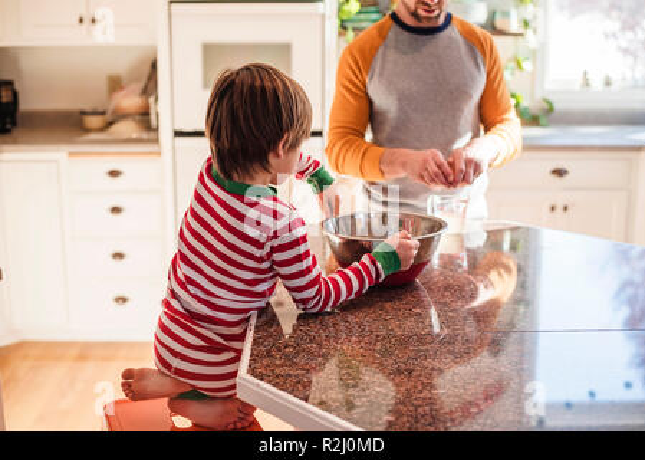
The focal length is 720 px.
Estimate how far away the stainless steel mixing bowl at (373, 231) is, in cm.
134.3
